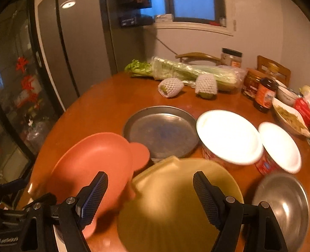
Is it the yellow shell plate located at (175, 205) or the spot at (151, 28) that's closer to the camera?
the yellow shell plate located at (175, 205)
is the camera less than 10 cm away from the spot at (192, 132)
no
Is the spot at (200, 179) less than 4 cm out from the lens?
no
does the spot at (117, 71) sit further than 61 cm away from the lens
yes
